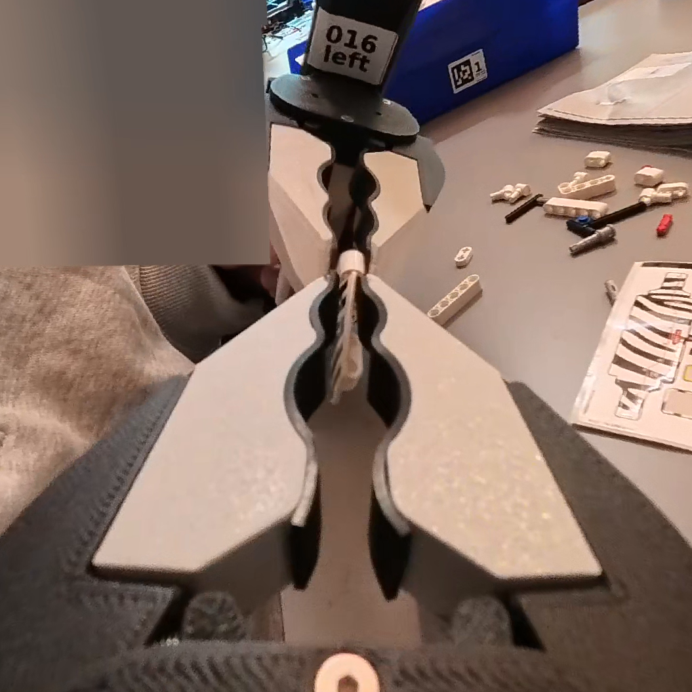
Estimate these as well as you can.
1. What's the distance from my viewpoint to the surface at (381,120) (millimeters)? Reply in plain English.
About 242 millimetres from the camera.
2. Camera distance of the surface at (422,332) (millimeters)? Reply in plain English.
It's about 108 millimetres away.
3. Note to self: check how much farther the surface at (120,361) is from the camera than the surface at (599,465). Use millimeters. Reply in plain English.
Around 174 millimetres deeper.
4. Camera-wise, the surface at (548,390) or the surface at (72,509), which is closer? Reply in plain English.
It looks like the surface at (72,509) is nearer.
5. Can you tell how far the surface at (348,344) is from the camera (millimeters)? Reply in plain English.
137 millimetres or so.
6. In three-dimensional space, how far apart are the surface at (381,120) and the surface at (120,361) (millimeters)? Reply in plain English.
About 168 millimetres apart.
